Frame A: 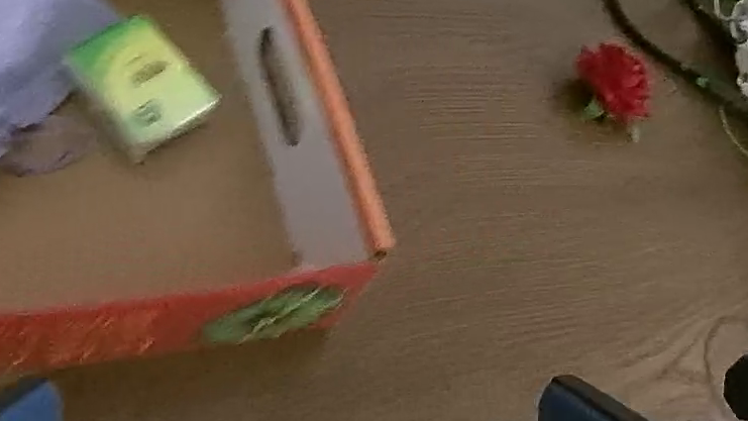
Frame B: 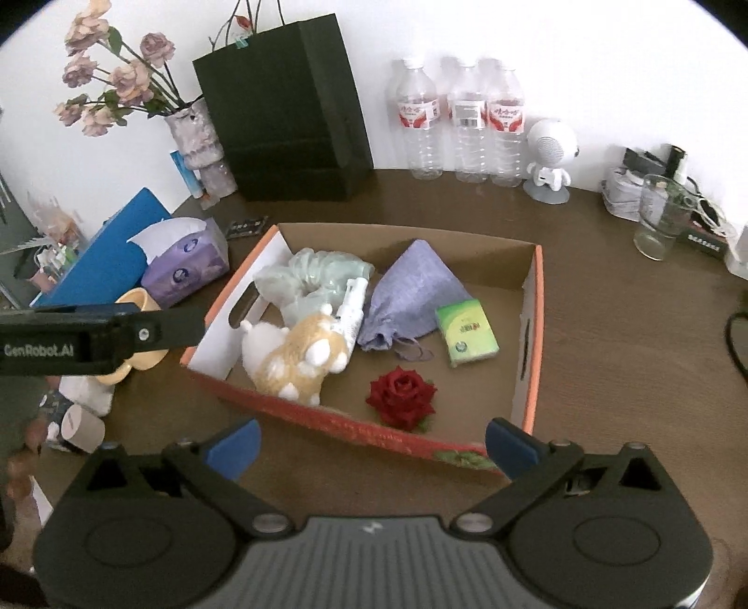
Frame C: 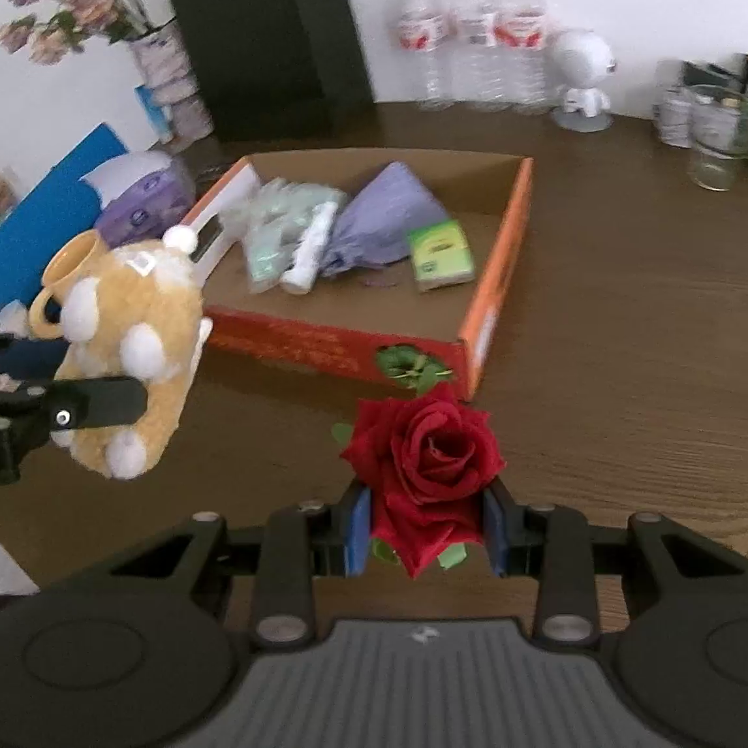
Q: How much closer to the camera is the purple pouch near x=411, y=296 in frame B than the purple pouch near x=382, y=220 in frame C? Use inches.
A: 3.2
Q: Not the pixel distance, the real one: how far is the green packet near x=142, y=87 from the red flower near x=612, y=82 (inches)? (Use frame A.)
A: 11.8
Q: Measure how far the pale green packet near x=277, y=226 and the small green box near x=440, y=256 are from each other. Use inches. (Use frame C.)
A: 6.7
